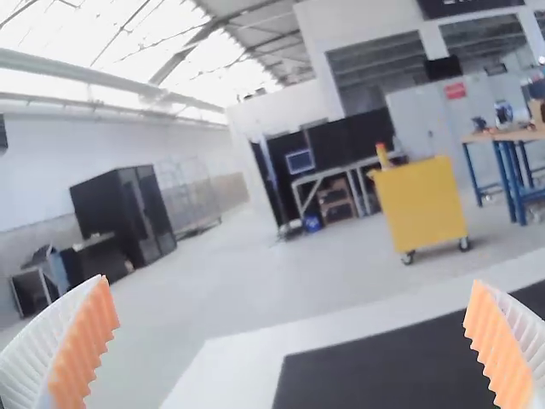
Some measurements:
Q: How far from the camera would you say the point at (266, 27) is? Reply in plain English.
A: Maybe 869 centimeters.
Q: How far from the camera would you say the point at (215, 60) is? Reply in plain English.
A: Maybe 927 centimeters.
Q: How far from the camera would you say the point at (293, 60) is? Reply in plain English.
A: Maybe 884 centimeters.
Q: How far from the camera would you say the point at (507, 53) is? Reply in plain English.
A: Maybe 681 centimeters.
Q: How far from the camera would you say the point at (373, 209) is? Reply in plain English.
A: Maybe 723 centimeters.
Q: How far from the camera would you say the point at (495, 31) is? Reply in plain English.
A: Maybe 680 centimeters.
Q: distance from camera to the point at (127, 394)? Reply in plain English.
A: The point at (127, 394) sits about 290 centimeters away.
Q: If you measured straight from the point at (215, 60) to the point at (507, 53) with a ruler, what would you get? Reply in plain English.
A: About 587 centimeters.
